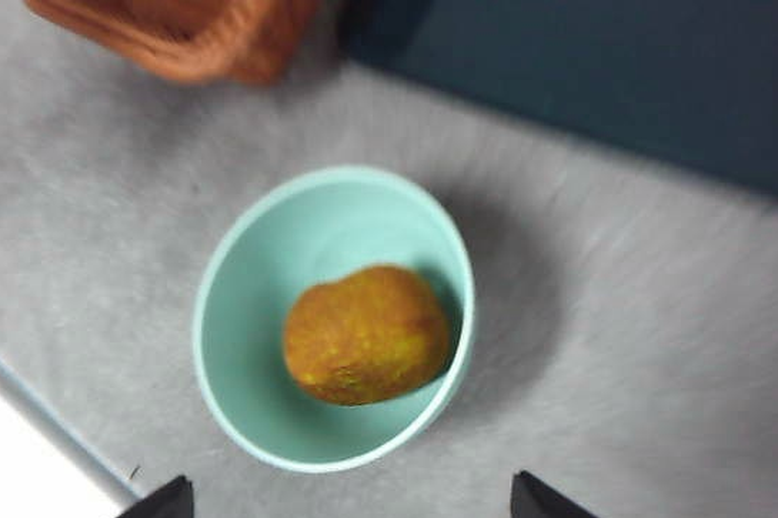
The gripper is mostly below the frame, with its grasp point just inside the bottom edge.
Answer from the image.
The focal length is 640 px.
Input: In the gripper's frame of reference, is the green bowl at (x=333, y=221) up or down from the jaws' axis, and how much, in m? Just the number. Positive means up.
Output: 0.019
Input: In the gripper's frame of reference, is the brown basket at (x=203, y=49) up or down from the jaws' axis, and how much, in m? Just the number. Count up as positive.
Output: 0.090
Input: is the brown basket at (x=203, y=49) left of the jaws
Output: Yes.
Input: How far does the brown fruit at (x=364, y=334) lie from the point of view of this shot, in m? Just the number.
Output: 0.248
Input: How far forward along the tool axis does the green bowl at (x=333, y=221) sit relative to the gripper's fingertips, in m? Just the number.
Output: 0.175
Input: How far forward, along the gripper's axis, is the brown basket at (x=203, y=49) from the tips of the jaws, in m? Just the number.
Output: 0.220
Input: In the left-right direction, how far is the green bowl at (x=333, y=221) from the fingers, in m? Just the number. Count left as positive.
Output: 0.008
